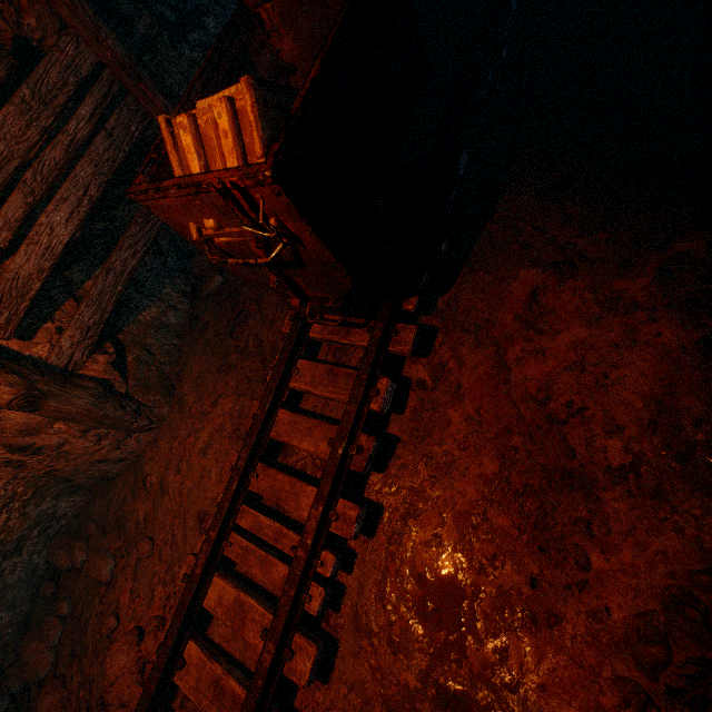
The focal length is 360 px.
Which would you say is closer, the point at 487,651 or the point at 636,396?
the point at 487,651

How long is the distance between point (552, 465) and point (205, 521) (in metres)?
2.59

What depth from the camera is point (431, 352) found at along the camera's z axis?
2.65m

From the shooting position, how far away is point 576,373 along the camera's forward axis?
6.98ft

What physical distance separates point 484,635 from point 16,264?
3968mm

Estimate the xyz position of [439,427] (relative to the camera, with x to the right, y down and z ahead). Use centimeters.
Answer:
(58, 49, 244)

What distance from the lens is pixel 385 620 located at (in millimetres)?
2047

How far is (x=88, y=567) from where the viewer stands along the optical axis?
3.09 m

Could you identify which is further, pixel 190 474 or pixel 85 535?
pixel 85 535

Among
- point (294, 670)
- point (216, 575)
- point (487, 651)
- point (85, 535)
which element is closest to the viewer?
point (487, 651)

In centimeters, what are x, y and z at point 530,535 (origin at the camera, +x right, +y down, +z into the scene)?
(95, 98, 193)

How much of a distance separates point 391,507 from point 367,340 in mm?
1140

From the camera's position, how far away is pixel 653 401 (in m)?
1.92

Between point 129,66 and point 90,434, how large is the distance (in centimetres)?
308

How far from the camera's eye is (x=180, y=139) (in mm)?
1653

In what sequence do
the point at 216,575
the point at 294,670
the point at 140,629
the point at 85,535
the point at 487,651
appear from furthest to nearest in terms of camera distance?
1. the point at 85,535
2. the point at 140,629
3. the point at 216,575
4. the point at 294,670
5. the point at 487,651

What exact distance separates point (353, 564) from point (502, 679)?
0.94m

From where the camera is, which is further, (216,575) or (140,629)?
(140,629)

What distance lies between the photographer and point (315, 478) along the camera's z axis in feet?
8.59

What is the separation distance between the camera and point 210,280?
4.06 metres

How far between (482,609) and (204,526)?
215 cm

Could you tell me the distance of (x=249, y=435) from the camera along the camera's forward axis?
8.54 feet

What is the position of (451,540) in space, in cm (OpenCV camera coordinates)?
(55, 106, 204)
